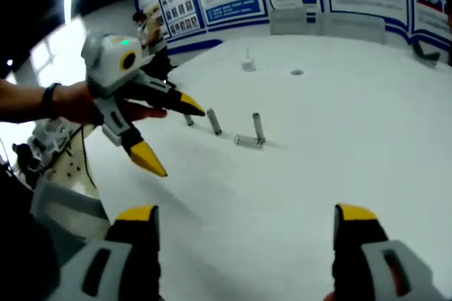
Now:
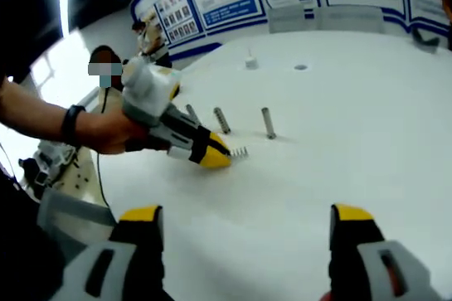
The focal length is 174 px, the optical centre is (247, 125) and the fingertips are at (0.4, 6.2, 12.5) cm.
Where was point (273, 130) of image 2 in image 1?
[263, 135]
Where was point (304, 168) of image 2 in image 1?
[292, 175]
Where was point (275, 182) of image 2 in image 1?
[266, 185]
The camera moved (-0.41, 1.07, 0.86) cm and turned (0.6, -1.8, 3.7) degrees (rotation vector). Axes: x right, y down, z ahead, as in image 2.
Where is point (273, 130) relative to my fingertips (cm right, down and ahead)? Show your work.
Same point in image 1: (263, 135)
Lens distortion: small
Without the rotation = (263, 135) rotated by (-0.6, 1.8, -3.7) degrees = (269, 136)
Shift in y = 136 − 130 = 6 px, too small to triangulate
Depth by eye ≈ 29.3 cm
Right of the camera = (x − centre x) × depth ÷ focal length = (273 − 247) × 29.3 ÷ 174 = 4.4 cm
Down from the camera = (y − centre y) × depth ÷ focal length = (130 − 125) × 29.3 ÷ 174 = 0.8 cm
From the fingertips = (right, down, depth) − fingertips = (4.4, 0.8, 29.3) − (0.4, 6.2, 12.5) = (4.0, -5.4, 16.8) cm
Would the fingertips close on that exact spot? no
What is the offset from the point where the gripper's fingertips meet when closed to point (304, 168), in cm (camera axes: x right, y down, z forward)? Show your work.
Same point in image 1: (292, 175)
Lens distortion: small
Without the rotation = (292, 175) rotated by (-0.6, 1.8, -3.7) degrees = (301, 174)
Shift in y = 174 − 168 = 6 px, too small to triangulate
Depth by eye ≈ 23.1 cm
Right of the camera ≈ 8.1 cm
Down from the camera ≈ 6.0 cm
From the fingertips = (right, down, depth) − fingertips = (8.1, 6.0, 23.1) − (0.4, 6.2, 12.5) = (7.7, -0.2, 10.6) cm
Would the fingertips close on that exact spot? no
